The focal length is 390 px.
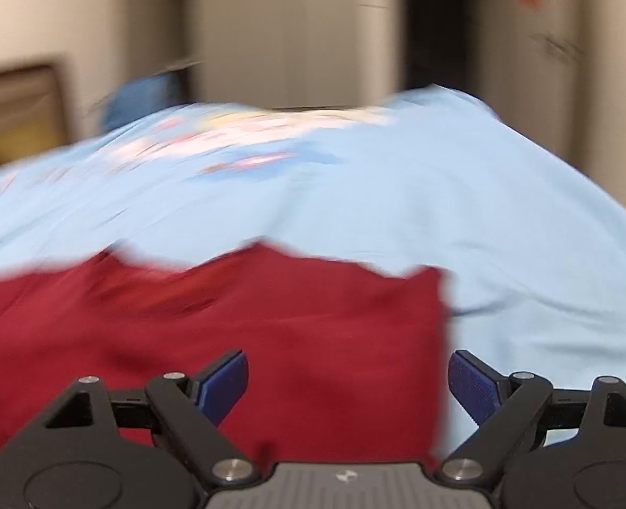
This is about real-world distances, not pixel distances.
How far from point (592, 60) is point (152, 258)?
8.217 ft

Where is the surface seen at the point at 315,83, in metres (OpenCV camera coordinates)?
(-0.001, -1.234, 2.627)

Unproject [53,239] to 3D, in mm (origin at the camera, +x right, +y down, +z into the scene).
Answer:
(-376, -24, 473)

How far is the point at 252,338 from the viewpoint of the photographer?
22.9cm

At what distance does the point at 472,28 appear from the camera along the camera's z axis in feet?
11.180

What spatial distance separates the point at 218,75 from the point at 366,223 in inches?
111.33

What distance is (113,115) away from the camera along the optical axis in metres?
2.463

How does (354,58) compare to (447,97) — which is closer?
(447,97)

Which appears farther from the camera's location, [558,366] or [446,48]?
[446,48]

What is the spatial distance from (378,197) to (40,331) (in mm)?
377

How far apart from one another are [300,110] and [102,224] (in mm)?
2471

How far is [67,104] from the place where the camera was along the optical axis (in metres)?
1.909

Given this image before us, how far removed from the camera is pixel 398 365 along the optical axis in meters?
0.194

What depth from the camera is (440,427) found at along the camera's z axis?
15.5 cm

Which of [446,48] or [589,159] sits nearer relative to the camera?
[589,159]

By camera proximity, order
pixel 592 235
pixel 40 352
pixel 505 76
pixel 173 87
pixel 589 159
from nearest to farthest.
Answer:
pixel 40 352, pixel 592 235, pixel 589 159, pixel 505 76, pixel 173 87

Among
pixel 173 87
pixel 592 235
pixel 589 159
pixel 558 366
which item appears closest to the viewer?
pixel 558 366

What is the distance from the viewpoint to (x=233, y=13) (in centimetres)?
250.5

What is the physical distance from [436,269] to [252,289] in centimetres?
14.1

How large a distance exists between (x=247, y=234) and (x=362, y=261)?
5.41 inches

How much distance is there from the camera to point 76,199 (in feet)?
2.116

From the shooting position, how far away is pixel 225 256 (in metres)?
0.348

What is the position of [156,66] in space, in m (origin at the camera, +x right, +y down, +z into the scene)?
(-1.383, -1.619, 2.907)
